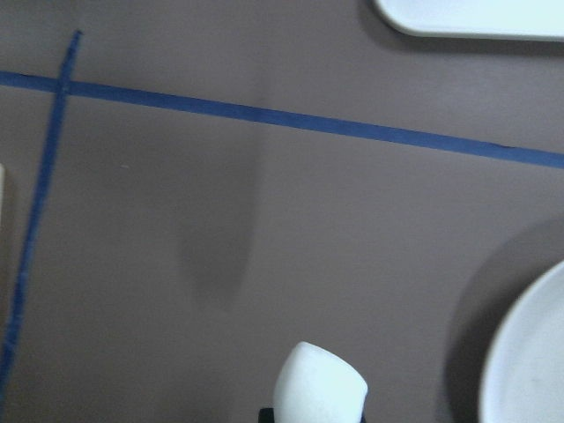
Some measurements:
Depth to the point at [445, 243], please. It's roughly 0.281 m from the lens.
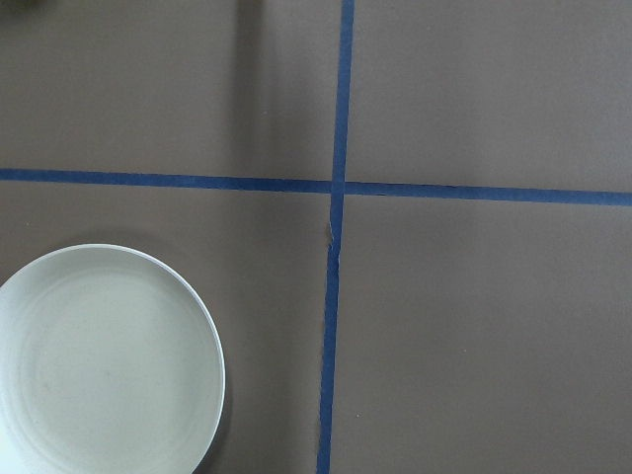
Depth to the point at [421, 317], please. It's roughly 0.353 m from the lens.
